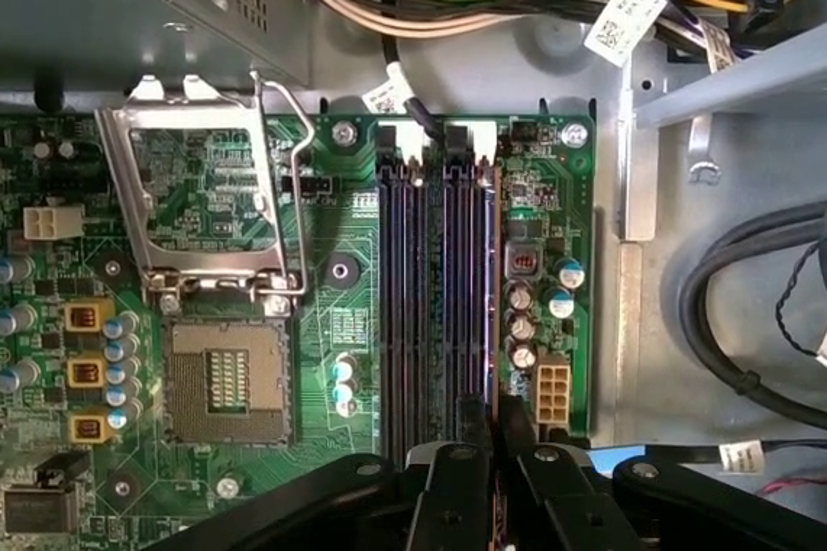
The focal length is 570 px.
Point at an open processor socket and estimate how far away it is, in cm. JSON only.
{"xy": [228, 383], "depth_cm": 18.8}
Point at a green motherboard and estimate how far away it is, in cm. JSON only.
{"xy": [207, 490], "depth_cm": 19.2}
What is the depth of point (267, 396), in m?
0.186
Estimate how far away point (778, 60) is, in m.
0.099
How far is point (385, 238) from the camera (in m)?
0.179
